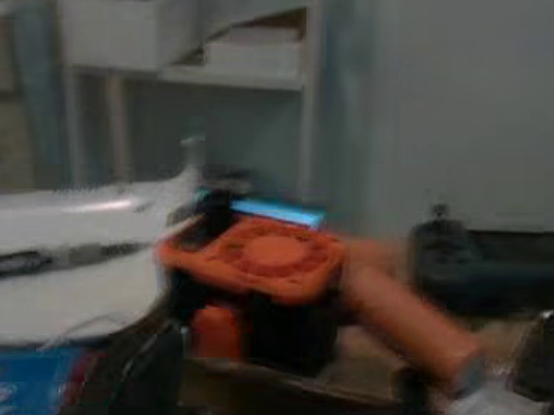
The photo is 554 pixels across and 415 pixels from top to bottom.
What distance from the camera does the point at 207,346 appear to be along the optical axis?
0.30m

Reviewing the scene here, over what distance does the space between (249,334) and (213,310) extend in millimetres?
22

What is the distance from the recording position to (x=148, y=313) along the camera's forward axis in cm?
36.1

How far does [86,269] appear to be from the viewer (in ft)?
1.34

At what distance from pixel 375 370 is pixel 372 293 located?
0.150 ft

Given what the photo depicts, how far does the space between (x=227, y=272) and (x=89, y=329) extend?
103 mm

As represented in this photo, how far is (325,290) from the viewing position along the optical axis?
11.71 inches

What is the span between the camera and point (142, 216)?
1.554ft

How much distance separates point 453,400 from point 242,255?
5.26 inches

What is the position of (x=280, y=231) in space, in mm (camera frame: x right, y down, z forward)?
(2, 13, 329)

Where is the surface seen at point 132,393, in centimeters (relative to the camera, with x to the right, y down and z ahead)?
(-1.9, 2.5, 8.2)

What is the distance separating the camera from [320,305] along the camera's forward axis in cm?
29.8

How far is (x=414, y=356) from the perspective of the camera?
1.102 ft

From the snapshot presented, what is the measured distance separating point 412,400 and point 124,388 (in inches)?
10.32

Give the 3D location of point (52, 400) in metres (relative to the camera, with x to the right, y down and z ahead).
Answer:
(-0.090, 0.078, 0.248)

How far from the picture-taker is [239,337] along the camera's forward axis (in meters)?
0.29

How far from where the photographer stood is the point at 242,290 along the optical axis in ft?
0.94
